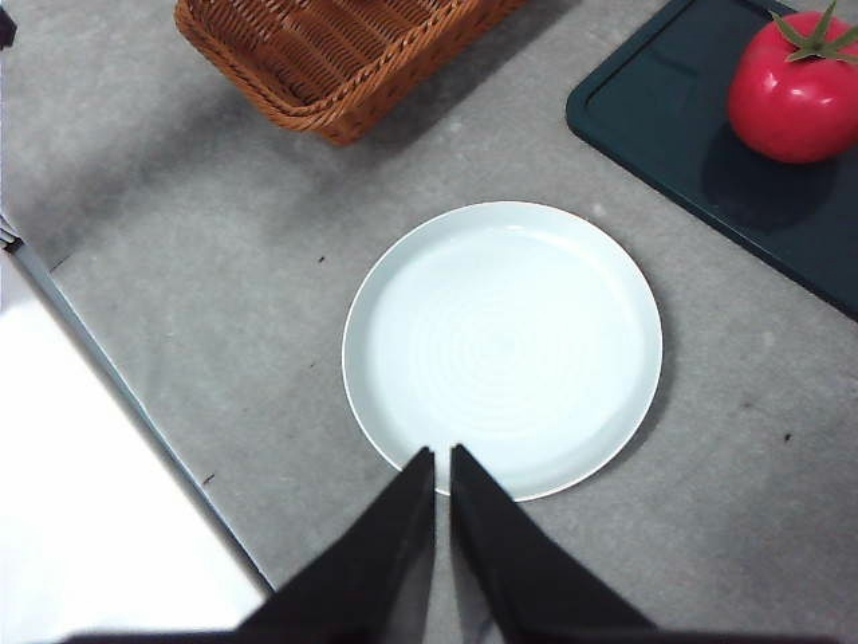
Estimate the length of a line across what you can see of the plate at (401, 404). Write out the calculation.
Real size ≈ 18.6 cm
Opposite edges: (344, 326), (660, 372)
Size in the image = √((660 - 344)² + (372 - 326)²) = 319 px
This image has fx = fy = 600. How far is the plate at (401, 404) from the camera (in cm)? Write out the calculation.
Distance = focal length × real size / size in the image = 600 × 18.6 / 319 = 35.0 cm
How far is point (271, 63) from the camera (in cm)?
49.0
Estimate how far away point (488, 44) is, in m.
0.462
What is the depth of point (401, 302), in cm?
38.7
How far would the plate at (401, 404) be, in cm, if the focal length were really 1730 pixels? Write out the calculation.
Distance = focal length × real size / size in the image = 1730 × 18.6 / 319 = 100.9 cm
